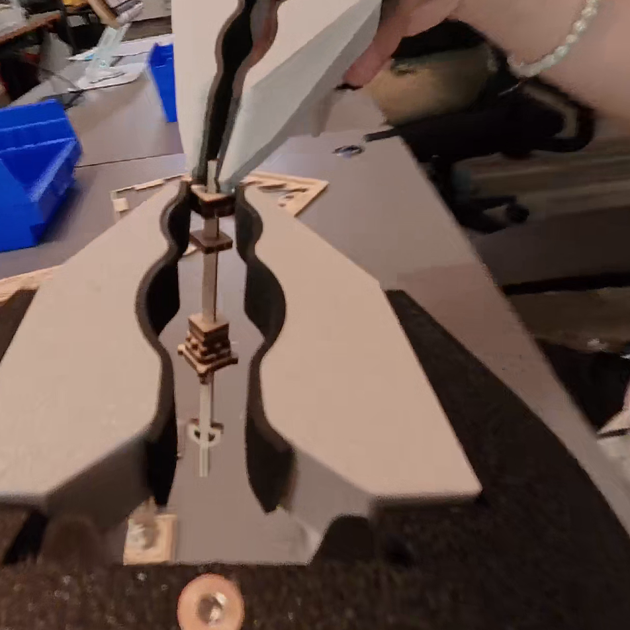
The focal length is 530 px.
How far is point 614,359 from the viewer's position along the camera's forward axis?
399mm

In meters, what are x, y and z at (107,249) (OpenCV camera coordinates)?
(-0.042, -0.013, 0.100)

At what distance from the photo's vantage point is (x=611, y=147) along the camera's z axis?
2.250 metres

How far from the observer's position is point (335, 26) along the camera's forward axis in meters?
0.132

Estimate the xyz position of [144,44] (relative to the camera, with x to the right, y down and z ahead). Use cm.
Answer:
(-52.9, -84.5, 149.3)

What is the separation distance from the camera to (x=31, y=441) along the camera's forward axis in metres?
0.067

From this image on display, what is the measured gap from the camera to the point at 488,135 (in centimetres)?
122.8

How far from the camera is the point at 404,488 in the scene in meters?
0.071

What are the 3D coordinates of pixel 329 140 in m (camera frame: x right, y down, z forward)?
(0.014, -0.221, 0.656)

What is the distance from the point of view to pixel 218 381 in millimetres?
341

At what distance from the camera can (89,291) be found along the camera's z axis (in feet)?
0.295

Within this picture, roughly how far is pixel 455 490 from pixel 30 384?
0.191ft

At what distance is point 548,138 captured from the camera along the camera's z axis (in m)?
1.223
